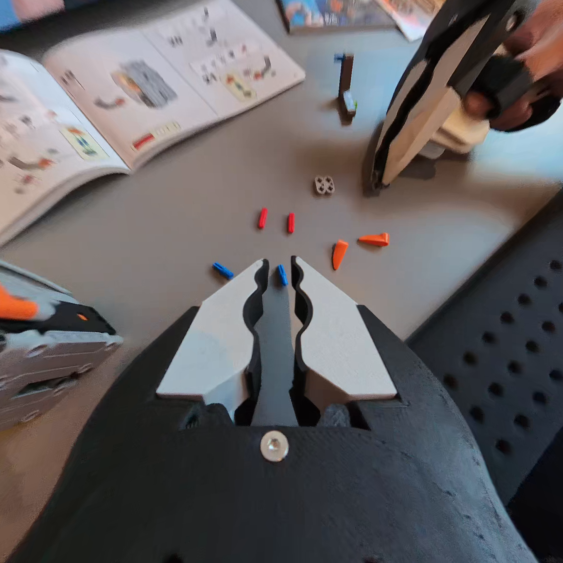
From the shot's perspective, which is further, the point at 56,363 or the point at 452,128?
the point at 452,128

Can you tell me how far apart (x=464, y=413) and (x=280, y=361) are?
0.116m

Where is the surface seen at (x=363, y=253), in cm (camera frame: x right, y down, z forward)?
(6.5, -2.2, 18.7)

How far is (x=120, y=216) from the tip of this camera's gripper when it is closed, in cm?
12.3

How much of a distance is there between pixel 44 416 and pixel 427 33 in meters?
0.383

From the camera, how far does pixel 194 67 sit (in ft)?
0.690

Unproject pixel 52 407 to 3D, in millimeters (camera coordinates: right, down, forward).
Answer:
(-134, 73, 138)

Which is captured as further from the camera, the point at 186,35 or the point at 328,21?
the point at 328,21

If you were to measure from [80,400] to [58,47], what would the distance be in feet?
0.938

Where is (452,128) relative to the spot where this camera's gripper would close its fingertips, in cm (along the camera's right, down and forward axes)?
(12.3, -9.5, 1.6)

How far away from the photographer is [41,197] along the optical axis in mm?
152

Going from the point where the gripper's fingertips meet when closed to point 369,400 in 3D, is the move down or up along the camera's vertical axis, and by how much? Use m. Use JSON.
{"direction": "down", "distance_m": 0.046}

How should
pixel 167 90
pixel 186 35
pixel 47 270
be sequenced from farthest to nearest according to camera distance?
1. pixel 186 35
2. pixel 167 90
3. pixel 47 270

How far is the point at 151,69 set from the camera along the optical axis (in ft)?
0.657

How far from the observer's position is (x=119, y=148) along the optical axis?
0.592 ft

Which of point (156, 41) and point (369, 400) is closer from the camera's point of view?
point (369, 400)

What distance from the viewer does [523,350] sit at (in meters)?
0.159

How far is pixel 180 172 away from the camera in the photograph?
186 millimetres

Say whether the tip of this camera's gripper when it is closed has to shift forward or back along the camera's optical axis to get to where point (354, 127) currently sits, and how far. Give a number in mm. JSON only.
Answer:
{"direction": "forward", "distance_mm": 65}

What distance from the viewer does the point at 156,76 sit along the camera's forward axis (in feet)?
0.652

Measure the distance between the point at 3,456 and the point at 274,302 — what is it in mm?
175

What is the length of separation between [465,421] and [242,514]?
16.3 centimetres

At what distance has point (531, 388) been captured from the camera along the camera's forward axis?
153mm

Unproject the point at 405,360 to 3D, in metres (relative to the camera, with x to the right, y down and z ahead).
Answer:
(0.038, 0.024, 0.073)

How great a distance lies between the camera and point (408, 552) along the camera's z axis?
0.038 m

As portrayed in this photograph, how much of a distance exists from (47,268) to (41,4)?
204 millimetres

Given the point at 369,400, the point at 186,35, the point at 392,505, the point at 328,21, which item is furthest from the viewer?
the point at 328,21
